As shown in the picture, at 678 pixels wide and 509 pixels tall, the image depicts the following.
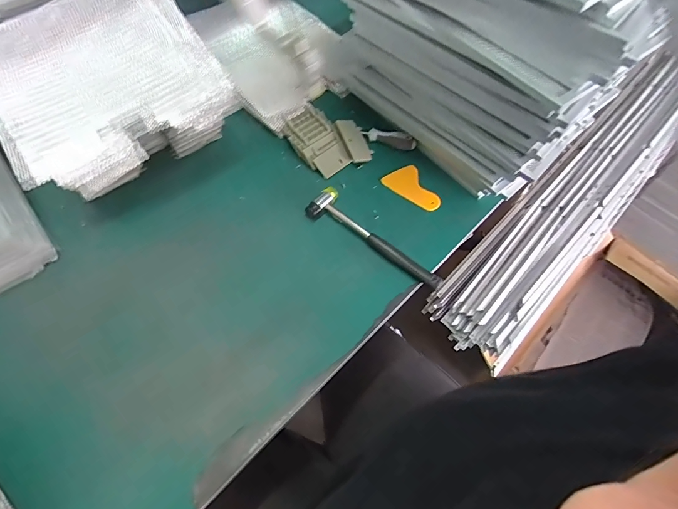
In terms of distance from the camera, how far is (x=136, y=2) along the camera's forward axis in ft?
1.903

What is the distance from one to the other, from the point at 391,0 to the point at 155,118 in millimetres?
351

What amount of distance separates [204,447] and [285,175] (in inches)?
19.21

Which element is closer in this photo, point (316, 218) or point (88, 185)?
point (88, 185)

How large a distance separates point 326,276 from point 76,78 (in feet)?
1.511

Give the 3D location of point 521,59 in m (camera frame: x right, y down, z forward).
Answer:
(0.207, -0.220, 0.438)

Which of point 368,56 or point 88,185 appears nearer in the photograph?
point 88,185

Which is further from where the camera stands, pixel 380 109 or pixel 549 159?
pixel 380 109

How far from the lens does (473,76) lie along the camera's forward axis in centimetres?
49.6

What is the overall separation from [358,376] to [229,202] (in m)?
0.413

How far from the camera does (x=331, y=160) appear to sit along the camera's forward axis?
2.249 feet

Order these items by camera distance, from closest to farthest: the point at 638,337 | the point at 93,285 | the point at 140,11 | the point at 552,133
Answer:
the point at 552,133
the point at 140,11
the point at 93,285
the point at 638,337

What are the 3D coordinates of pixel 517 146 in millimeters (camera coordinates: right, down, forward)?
(244, -147, 530)

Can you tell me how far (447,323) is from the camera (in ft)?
2.526

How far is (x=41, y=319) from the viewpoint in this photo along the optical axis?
608 millimetres

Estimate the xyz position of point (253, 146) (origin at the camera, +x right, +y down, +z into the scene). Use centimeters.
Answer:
(-15.7, -19.9, 71.2)

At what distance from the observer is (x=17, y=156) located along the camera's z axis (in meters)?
0.485

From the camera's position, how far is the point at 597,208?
849 millimetres

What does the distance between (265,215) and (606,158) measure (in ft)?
2.745

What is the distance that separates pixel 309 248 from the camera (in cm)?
66.9

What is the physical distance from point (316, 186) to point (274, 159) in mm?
95

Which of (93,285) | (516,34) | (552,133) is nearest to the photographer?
(516,34)

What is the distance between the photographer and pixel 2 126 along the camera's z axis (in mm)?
494
